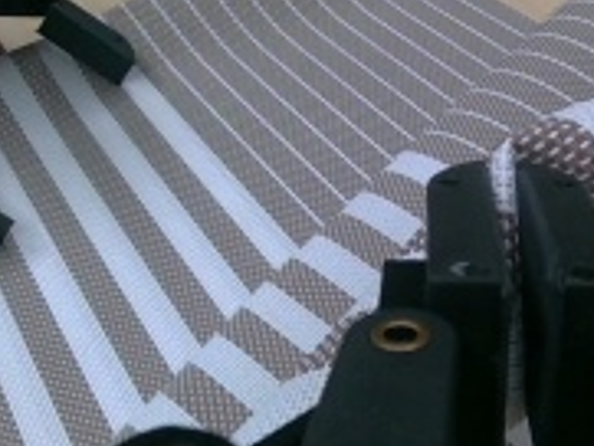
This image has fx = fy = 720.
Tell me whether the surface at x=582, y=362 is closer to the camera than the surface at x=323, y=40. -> yes
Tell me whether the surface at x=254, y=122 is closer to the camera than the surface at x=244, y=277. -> no
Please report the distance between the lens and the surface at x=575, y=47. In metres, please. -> 0.282
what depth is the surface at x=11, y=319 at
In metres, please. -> 0.274
